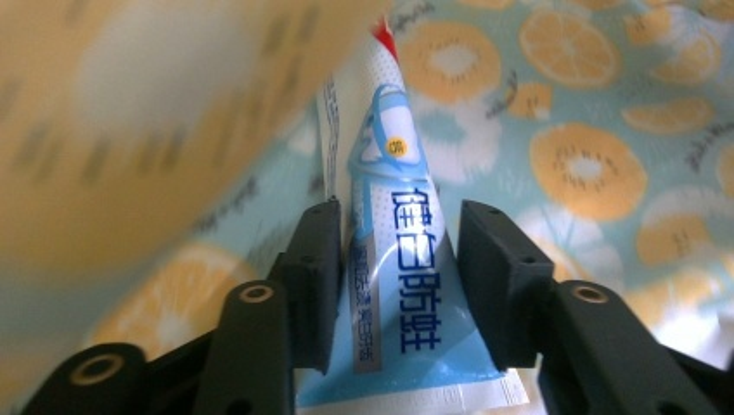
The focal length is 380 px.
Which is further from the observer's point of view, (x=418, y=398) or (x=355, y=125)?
(x=355, y=125)

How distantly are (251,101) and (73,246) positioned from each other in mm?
78

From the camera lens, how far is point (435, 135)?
148 mm

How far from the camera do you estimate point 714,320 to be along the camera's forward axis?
12.7 centimetres

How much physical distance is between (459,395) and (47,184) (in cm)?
14.2

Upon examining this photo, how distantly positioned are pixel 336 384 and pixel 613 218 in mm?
120

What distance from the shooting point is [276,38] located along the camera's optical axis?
0.162 metres

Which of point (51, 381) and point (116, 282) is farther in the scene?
point (116, 282)

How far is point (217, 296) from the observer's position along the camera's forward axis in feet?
0.381

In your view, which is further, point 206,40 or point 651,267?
point 206,40

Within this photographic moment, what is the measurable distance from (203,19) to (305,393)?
0.158 metres

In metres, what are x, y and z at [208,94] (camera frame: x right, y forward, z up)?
(-0.062, 0.147, 0.045)

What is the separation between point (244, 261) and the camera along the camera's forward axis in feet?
0.398

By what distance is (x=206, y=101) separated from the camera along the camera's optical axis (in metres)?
0.145

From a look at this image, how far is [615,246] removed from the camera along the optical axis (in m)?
0.136

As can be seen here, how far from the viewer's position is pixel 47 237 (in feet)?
0.386

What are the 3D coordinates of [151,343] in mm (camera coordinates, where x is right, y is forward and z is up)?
(-62, 107, -39)
